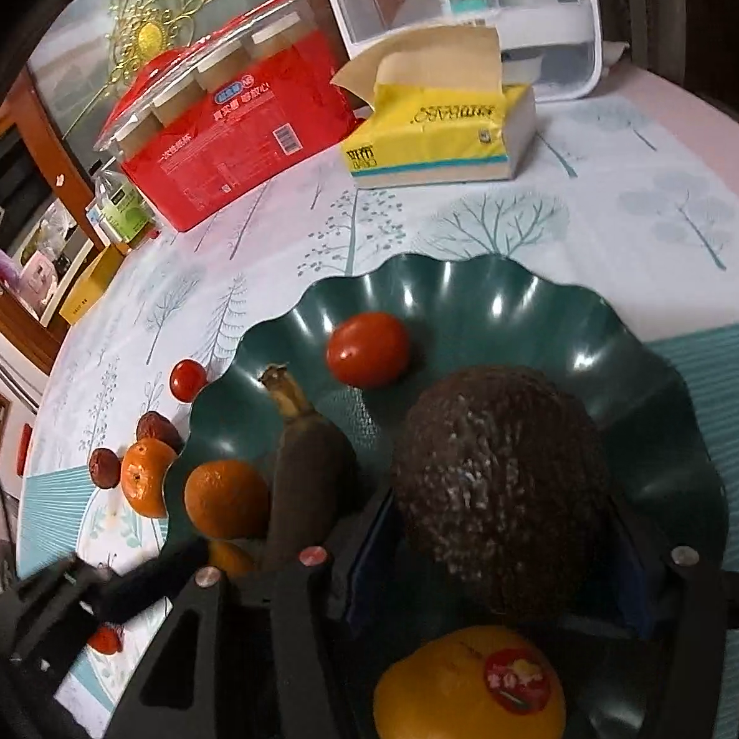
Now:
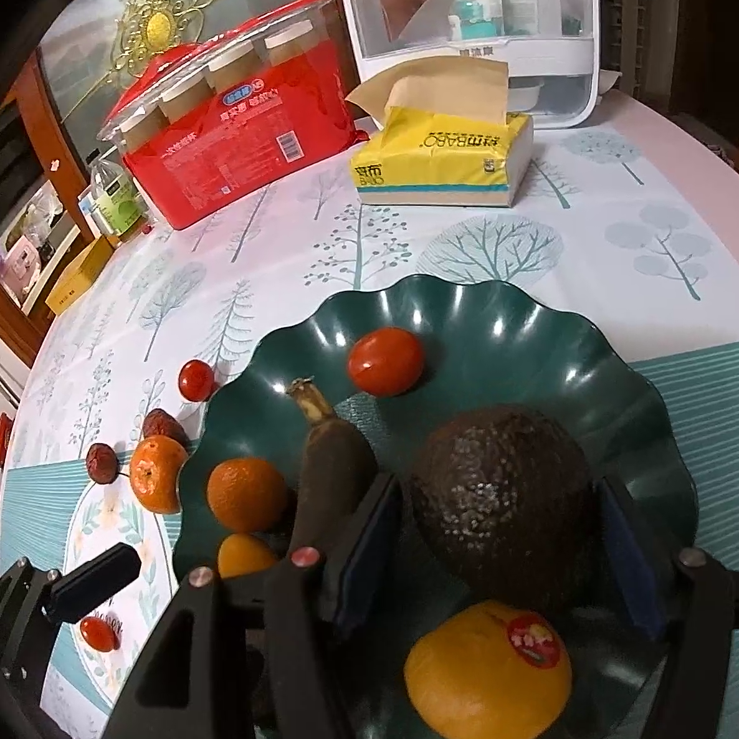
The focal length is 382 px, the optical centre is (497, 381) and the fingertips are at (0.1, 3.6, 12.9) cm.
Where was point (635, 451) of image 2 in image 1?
[654, 445]
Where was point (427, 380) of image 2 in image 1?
[418, 368]
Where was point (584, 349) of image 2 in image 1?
[592, 326]
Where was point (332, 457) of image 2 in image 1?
[308, 457]
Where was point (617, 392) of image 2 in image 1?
[631, 375]
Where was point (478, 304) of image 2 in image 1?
[471, 281]
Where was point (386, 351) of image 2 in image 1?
[365, 337]
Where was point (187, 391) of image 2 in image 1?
[178, 392]
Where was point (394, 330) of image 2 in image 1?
[375, 315]
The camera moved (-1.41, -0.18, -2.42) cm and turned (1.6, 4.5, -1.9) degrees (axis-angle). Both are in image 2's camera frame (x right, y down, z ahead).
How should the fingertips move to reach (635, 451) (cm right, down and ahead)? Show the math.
Same point in image 1: (654, 445)
Lens distortion: small
With the camera's turn undone = (654, 445) rotated by (-1.6, -4.5, 1.9) degrees = (618, 459)
Disparity in x = 618 - 635 = -17 px
Pixels from centre = 618 - 497 = 121 px
Depth = (focal length * move right - pixels from centre * move ahead) / disparity = (382 * (-1.41) - 121 * (-2.42)) / (-17) = (-538.62 - (-292.82)) / (-17) = -245.8 / (-17) = 14.5 cm
Right of the camera ~ 5.6 cm
Down from the camera ~ 2.8 cm
From the fingertips = (right, down, depth) - fingertips = (5.6, 2.8, 14.5) - (0.1, 3.6, 12.9) = (5.5, -0.8, 1.6) cm
Between the fingers? no
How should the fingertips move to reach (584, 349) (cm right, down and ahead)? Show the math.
Same point in image 1: (592, 326)
Lens distortion: small
With the camera's turn undone = (592, 326) rotated by (-1.6, -4.5, 1.9) degrees = (562, 340)
Disparity in x = 562 - 584 = -22 px
Pixels from centre = 562 - 497 = 65 px
Depth = (focal length * move right - pixels from centre * move ahead) / disparity = (382 * (-1.41) - 65 * (-2.42)) / (-22) = (-538.62 - (-157.3)) / (-22) = -381.32 / (-22) = 17.3 cm
Right of the camera = (x - centre x) * depth / focal length = (584 - 497) * 17.3 / 382 = 3.9 cm
Down from the camera = (y - centre y) * depth / focal length = (349 - 381) * 17.3 / 382 = -1.4 cm
From the fingertips = (right, down, depth) - fingertips = (3.9, -1.4, 17.3) - (0.1, 3.6, 12.9) = (3.8, -5.0, 4.4) cm
Between the fingers? no
